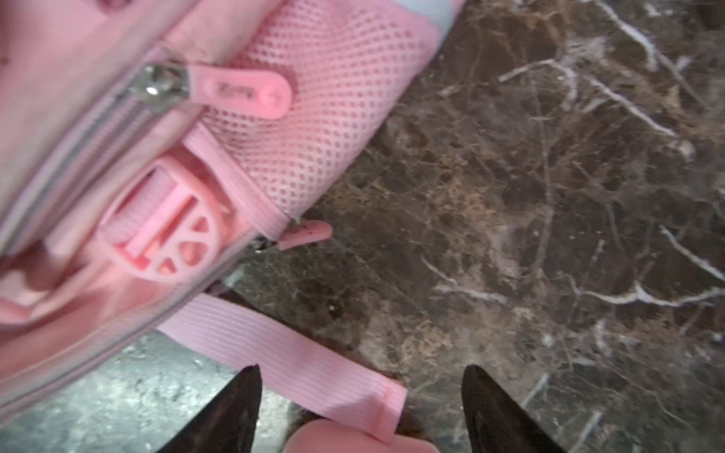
What's the depth of the loose pink strap at pixel (282, 349) in this frame (millimeters)? Answer in a sentence.
I'd say 122mm.
Let me know the depth of the spot at pixel (366, 364). Measure in millimeters. Tell me briefly.
Roughly 134mm from the viewpoint.
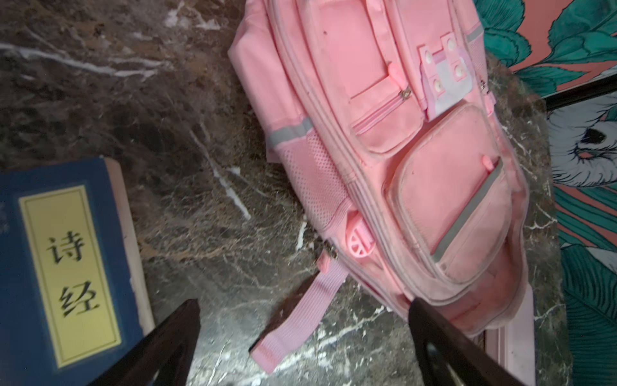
What's the depth of the spot at pixel (468, 317) in this frame (millimeters)? Answer in a sentence.
I'd say 243mm.
Let me know the depth of the thin strap at pixel (300, 310). Measure in millimeters. Tell me briefly.
Roughly 191mm from the viewpoint.
